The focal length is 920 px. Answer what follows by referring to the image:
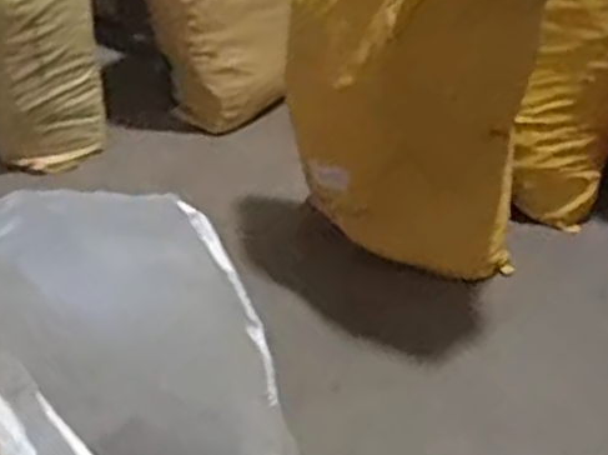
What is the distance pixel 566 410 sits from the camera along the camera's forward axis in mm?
1474

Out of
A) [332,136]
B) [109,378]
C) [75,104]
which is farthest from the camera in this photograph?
[75,104]

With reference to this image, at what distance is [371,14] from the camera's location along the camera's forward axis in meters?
1.252

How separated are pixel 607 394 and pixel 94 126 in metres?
1.012

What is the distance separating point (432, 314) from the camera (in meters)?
1.525

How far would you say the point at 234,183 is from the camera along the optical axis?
1.783 metres

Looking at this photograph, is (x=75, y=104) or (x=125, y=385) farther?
(x=75, y=104)

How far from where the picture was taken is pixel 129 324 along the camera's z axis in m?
0.836

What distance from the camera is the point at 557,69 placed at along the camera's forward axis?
1489 millimetres

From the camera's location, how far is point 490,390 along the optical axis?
1509mm

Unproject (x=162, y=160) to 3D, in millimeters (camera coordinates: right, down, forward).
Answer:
(-269, -127, 1778)

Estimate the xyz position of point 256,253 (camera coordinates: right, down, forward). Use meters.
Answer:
(-0.078, 0.043, 1.536)

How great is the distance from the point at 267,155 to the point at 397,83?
49.1 centimetres

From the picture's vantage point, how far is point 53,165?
175.8 cm

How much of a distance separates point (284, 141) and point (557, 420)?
69.7cm

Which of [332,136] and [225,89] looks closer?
[332,136]

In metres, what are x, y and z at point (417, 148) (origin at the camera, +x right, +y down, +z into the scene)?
(0.168, -0.117, 1.366)

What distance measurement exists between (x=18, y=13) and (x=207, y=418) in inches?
35.46

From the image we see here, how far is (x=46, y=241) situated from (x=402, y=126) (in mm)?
689

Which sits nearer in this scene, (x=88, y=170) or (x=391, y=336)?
(x=391, y=336)

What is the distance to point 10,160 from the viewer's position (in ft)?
5.768

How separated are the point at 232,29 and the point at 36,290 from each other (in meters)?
0.964

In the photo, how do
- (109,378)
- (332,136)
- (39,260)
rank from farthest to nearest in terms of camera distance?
(332,136) → (109,378) → (39,260)
